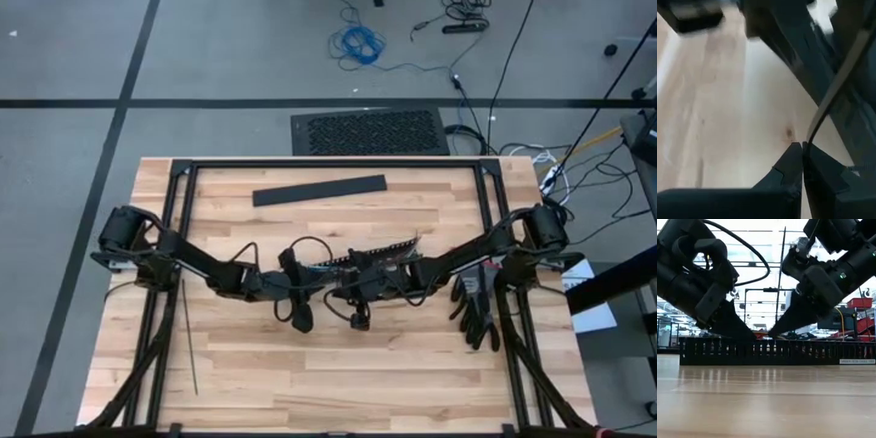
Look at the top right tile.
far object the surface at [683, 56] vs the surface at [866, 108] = the surface at [683, 56]
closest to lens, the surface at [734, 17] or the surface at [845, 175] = the surface at [845, 175]
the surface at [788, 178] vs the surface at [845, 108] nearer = the surface at [788, 178]
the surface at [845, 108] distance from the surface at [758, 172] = 0.079 meters
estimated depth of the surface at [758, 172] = 0.155 meters
